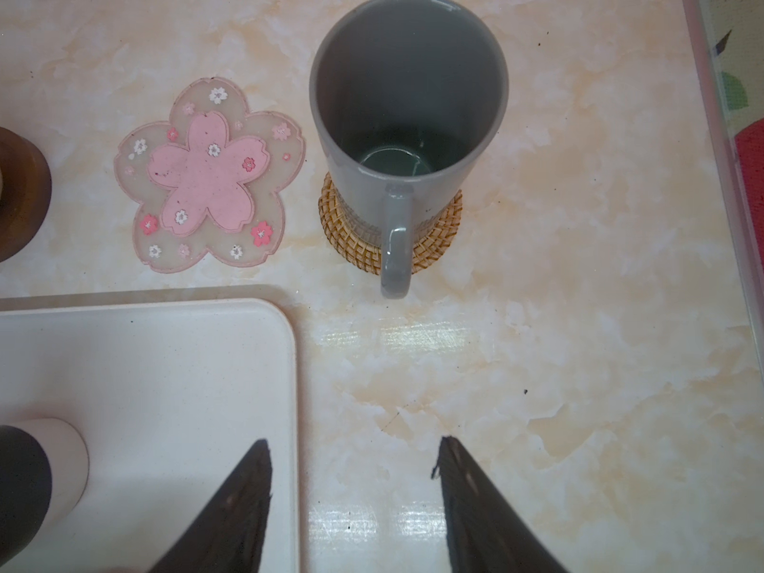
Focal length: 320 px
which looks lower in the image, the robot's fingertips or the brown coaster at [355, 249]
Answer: The robot's fingertips.
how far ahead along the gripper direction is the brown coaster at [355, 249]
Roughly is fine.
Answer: 16 centimeters.
